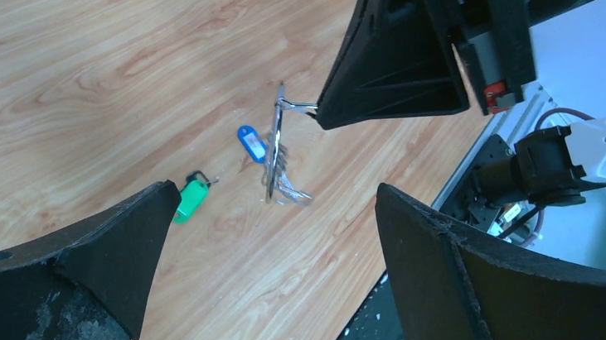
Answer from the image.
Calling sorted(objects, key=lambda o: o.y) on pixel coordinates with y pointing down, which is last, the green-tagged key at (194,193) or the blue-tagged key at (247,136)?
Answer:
the green-tagged key
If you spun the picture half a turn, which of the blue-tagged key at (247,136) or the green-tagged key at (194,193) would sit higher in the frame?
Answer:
the green-tagged key
